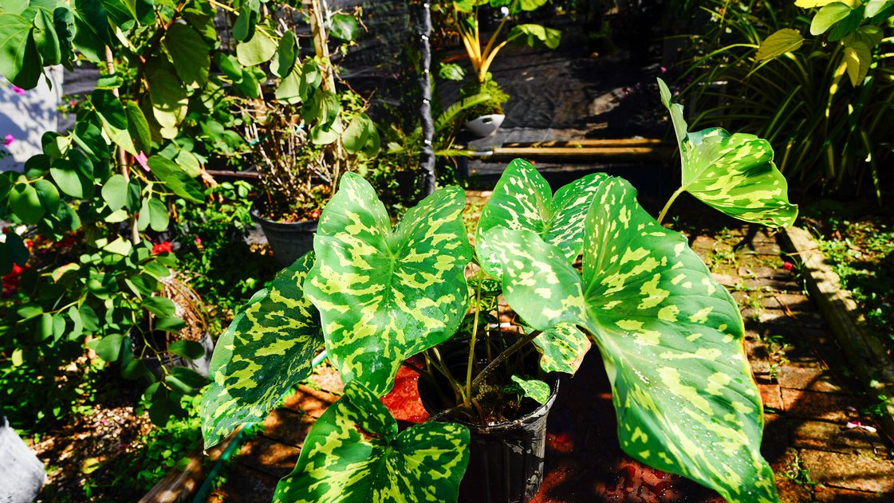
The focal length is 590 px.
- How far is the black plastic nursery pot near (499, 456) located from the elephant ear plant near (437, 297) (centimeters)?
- 25 cm or so.
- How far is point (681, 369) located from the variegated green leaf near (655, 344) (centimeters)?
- 3 cm or so.
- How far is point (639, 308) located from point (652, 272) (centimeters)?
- 4 cm or so.
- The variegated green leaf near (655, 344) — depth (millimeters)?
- Approximately 530 mm.
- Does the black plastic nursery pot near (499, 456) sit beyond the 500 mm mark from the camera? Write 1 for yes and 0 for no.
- 1
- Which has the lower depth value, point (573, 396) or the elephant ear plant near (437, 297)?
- The elephant ear plant near (437, 297), I think.
